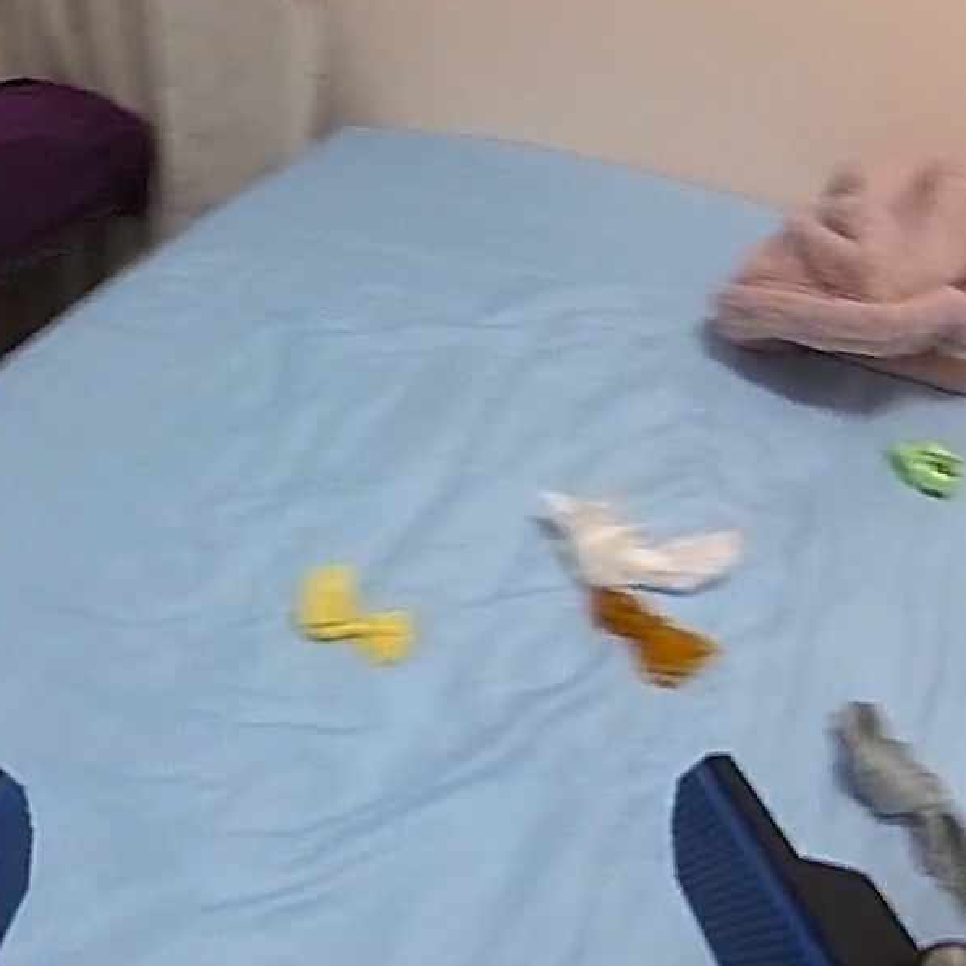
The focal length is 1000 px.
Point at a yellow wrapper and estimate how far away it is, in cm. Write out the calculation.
Location: (351, 612)
Edge pixels: (297, 591), (416, 637)
Span in the image = sqrt((416 - 297)^2 + (637 - 591)^2) = 128 px
Actual span ≈ 7.2 cm
Distance from the camera = focal length * actual span / span in the image = 1000 * 7.2 / 128 = 56.2 cm
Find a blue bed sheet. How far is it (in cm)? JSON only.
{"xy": [183, 437], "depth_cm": 68.6}
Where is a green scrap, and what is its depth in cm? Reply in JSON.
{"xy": [926, 466], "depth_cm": 62.4}
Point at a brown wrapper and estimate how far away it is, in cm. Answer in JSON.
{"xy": [656, 641], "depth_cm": 52.3}
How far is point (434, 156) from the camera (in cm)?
105.9
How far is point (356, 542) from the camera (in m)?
0.60
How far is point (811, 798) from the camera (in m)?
0.46
